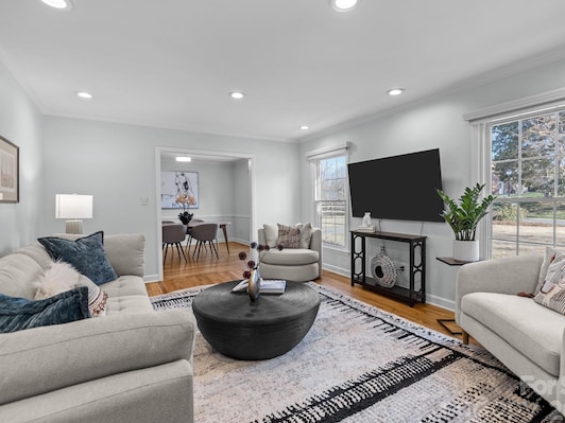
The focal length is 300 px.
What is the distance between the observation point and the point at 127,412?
2.98ft

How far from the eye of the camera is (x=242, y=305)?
224 centimetres

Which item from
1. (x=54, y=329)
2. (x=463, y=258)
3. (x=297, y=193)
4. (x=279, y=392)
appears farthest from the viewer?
(x=297, y=193)

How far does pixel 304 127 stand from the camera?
4.77 m

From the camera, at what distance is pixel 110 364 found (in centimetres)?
95

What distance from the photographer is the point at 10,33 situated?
2.12 m

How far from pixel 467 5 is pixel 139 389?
2570mm

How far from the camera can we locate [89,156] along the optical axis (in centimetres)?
406

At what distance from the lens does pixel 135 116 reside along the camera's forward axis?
4.06 m

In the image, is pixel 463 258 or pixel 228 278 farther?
pixel 228 278

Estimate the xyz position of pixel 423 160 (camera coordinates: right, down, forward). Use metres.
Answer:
(1.62, -0.59, 3.36)

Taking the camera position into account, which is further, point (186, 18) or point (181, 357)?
point (186, 18)

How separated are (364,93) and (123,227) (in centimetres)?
367

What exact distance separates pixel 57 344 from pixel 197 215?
7.58m

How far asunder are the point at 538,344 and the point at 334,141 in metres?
3.81

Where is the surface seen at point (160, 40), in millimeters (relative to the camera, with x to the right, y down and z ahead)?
(-893, -1261, 2204)

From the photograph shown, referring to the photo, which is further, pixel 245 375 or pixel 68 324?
pixel 245 375

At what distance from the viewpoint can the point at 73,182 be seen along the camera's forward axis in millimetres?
3982

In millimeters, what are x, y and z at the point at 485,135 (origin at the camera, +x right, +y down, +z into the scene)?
(2060, -774, 2937)

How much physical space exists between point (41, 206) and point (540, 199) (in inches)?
213

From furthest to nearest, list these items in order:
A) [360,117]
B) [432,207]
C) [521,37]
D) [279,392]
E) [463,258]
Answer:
[360,117] → [432,207] → [463,258] → [521,37] → [279,392]

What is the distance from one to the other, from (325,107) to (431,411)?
3299 mm

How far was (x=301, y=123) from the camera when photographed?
4529mm
